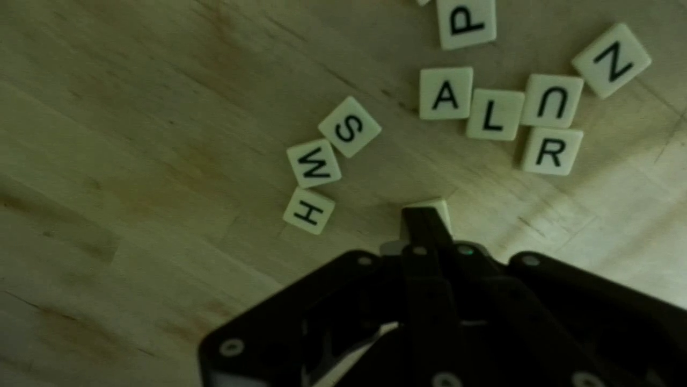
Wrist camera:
In this image, is the pale tile at (497, 104) narrower than 0.3 inches? Return a boolean.
Answer:
false
I'd like the distance from the camera to the pale tile at (497, 104). I need it in inches. No need to be exact.
Answer:
From the lens, the pale tile at (497, 104) is about 6 inches away.
